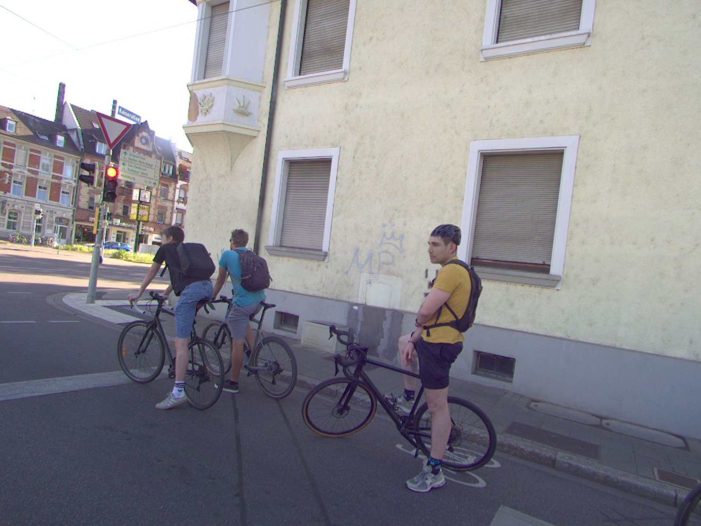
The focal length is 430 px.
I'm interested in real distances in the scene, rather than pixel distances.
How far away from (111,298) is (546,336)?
411 inches

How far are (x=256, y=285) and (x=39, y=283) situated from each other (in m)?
11.4

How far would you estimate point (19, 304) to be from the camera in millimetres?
8939

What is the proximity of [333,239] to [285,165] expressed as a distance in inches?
79.0

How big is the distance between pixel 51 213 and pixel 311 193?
186 feet

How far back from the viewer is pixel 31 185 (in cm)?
5078

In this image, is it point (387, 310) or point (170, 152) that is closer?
point (387, 310)

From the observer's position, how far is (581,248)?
5950mm

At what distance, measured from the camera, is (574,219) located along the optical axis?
6027mm

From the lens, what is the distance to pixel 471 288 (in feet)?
10.6

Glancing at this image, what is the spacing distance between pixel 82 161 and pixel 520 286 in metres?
62.2

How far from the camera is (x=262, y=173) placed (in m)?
9.11

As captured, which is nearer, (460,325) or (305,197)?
(460,325)

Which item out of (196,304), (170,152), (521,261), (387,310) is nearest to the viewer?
(196,304)

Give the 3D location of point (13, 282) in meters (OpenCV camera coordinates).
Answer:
(-9.48, 0.54, 12.21)

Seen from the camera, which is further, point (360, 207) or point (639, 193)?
point (360, 207)

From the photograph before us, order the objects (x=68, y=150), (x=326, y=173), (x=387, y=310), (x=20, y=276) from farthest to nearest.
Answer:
1. (x=68, y=150)
2. (x=20, y=276)
3. (x=326, y=173)
4. (x=387, y=310)

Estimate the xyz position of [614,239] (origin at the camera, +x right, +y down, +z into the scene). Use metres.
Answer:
(3.52, -0.30, 5.77)

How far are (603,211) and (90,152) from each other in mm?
63465

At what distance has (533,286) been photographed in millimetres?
6233

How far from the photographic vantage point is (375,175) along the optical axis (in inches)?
304

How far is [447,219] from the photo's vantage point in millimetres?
6963

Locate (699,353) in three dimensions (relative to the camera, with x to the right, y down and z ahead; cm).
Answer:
(423, 106, 520)
